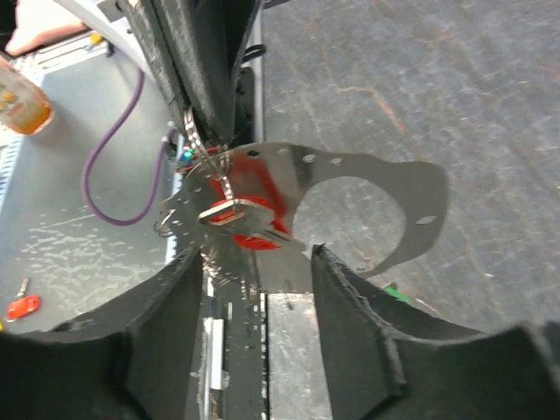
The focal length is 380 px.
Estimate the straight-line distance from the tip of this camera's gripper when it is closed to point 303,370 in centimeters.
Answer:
25.5

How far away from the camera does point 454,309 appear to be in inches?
13.64

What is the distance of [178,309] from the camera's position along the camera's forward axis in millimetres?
101

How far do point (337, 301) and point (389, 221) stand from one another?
12.45 inches

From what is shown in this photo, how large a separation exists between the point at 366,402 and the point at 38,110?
0.735m

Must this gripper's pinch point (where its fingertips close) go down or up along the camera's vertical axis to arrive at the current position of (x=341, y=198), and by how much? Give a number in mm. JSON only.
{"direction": "up", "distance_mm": 30}

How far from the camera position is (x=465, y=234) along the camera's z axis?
1.215 ft

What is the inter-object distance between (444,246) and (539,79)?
0.701 feet

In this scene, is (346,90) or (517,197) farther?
(346,90)

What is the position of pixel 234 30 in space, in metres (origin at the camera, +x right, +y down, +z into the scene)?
(-0.016, -0.064, 0.134)

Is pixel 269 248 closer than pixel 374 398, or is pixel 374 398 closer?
pixel 374 398

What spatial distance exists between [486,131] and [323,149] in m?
0.174

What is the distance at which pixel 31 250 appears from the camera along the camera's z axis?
538 millimetres

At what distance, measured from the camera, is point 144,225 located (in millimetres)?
491

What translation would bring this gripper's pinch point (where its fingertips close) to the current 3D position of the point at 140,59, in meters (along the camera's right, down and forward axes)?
(-0.133, -0.171, 0.227)

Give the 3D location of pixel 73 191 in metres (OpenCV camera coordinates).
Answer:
(-0.318, -0.029, 0.563)

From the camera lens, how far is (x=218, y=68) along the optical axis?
0.377 ft

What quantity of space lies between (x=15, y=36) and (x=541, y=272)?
1019 mm

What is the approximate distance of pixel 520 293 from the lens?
337 mm

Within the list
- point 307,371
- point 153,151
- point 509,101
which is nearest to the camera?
point 307,371

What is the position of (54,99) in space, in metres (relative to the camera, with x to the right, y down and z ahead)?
(-0.422, -0.207, 0.682)

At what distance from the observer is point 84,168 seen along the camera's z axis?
574 mm

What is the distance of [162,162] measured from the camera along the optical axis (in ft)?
1.735

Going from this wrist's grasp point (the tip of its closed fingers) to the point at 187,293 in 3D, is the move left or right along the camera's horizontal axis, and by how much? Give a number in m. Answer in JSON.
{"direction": "left", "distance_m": 0.019}

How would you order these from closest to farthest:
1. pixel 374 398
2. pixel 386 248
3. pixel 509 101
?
pixel 374 398
pixel 386 248
pixel 509 101

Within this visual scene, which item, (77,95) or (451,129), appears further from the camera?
(77,95)

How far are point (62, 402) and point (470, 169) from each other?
0.418 meters
